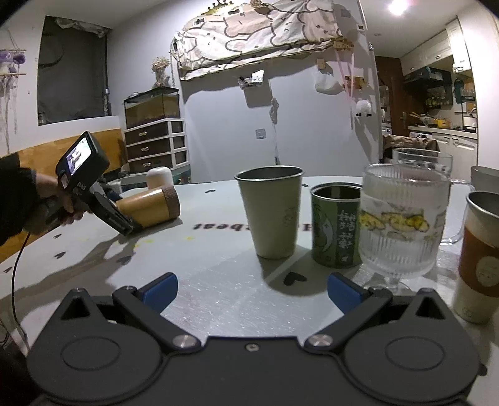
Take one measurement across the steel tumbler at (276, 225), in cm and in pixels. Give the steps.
Physical size ≈ 12.5 cm
Edges: (268, 166), (281, 259)
Size in the image = √((281 - 268)² + (259 - 166)²) = 94 px
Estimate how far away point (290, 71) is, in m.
1.072
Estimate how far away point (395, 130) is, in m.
2.706
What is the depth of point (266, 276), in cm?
25.8
